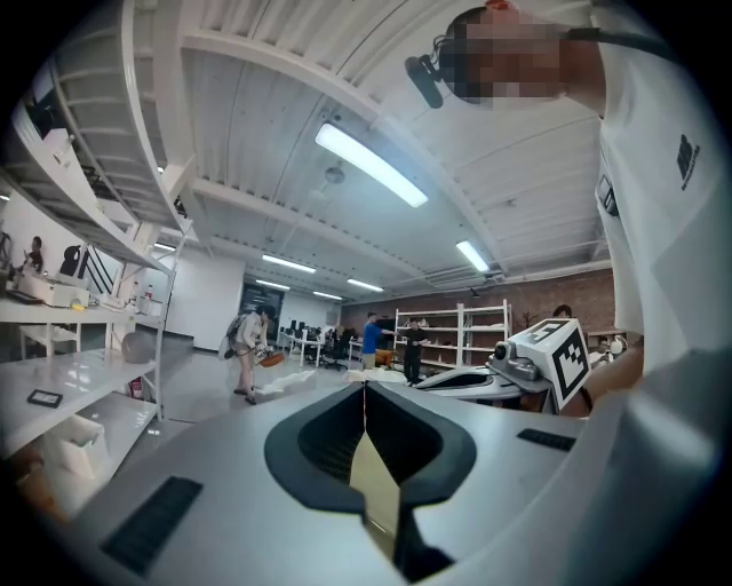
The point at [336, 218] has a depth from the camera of 2.8 m.
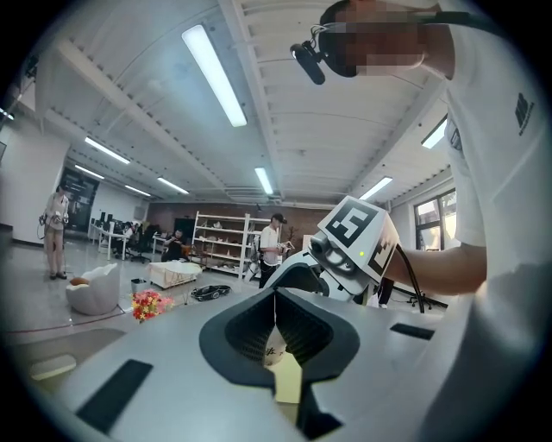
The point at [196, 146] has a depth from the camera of 2.3 m.
